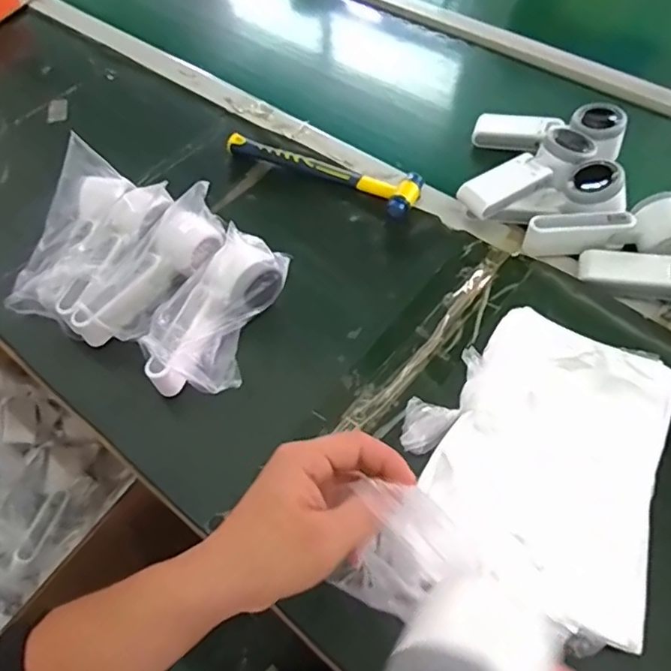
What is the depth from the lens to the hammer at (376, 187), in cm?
69.3
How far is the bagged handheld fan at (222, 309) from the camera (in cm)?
54.8
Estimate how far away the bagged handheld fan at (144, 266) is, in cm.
57.0
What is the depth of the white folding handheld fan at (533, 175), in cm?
63.8
